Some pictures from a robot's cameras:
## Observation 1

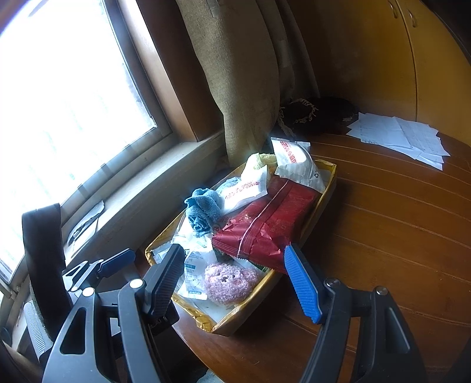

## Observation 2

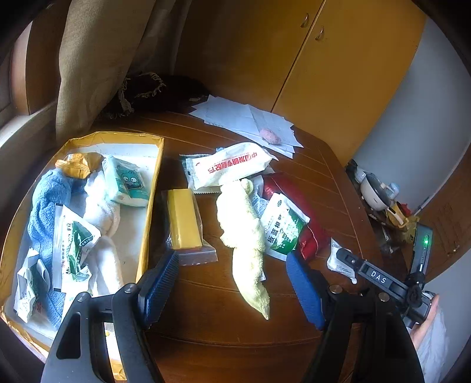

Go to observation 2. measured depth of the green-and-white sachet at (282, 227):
0.24 m
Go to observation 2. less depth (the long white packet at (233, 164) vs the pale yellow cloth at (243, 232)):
the pale yellow cloth
